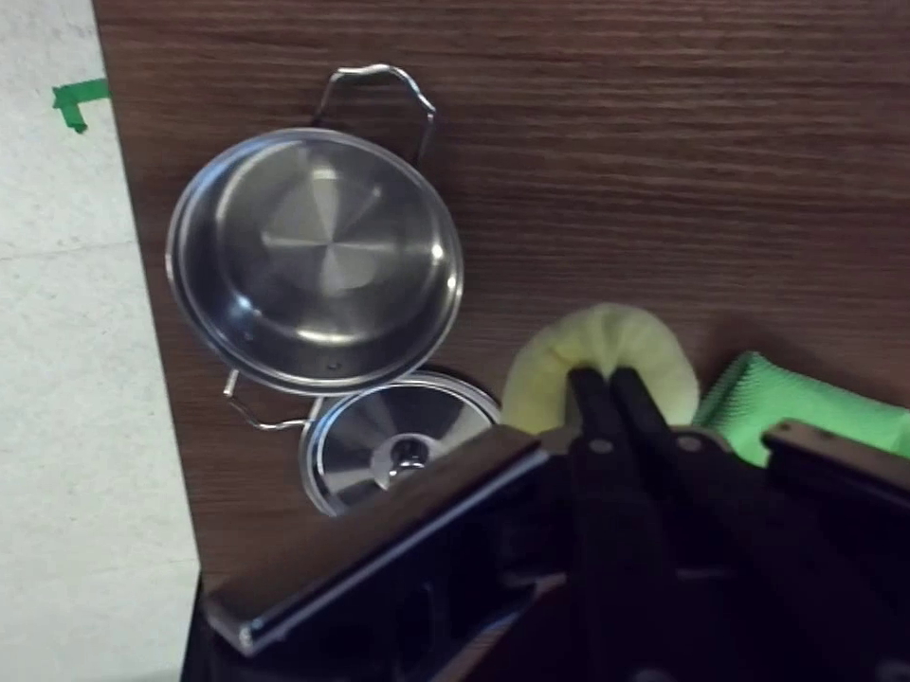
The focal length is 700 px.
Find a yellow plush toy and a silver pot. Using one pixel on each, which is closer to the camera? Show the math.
Yellow plush toy: at (607, 337), depth ≈ 16.5 cm
Silver pot: at (317, 249), depth ≈ 25.5 cm
Depths: 16.5 < 25.5
Closer to the camera: yellow plush toy
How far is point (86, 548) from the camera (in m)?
1.235
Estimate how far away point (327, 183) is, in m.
0.243
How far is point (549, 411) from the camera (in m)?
0.165
